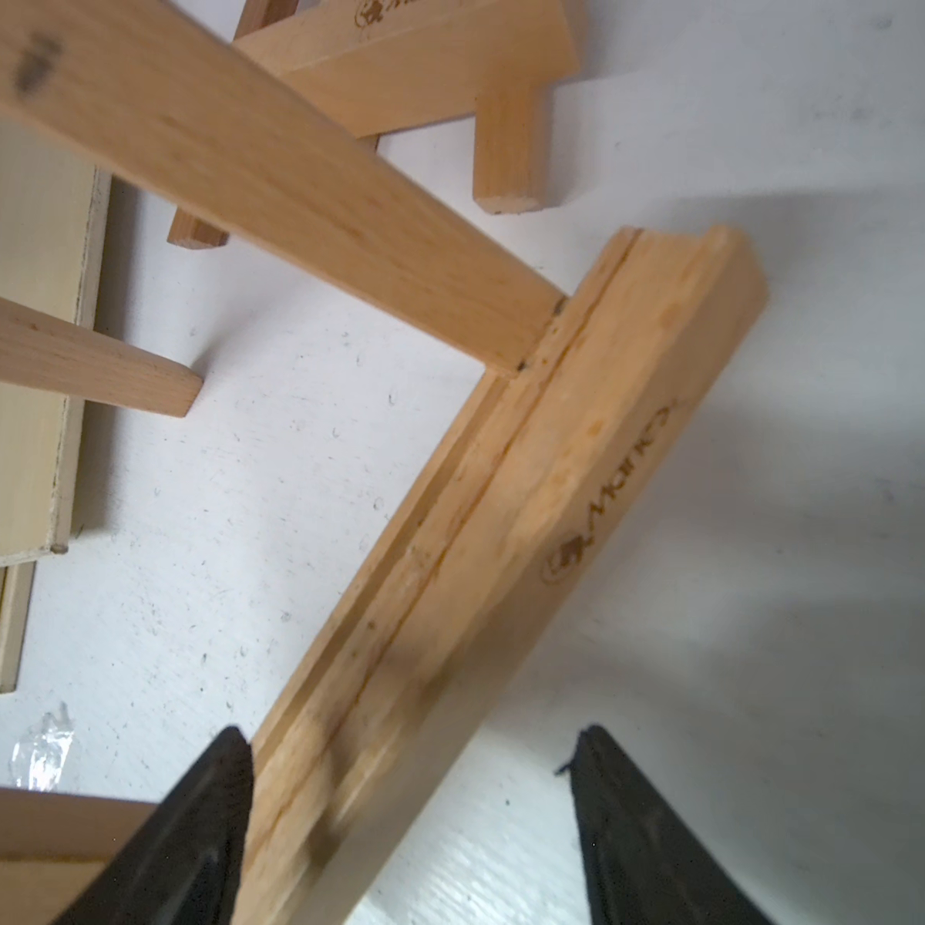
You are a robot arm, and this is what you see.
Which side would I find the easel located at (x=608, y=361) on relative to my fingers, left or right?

I'd say right.

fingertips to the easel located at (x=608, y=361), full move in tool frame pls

Shift 1.3 inches right, 2.4 inches up and 1.0 inches forward.

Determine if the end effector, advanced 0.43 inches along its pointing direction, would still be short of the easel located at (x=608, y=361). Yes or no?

yes

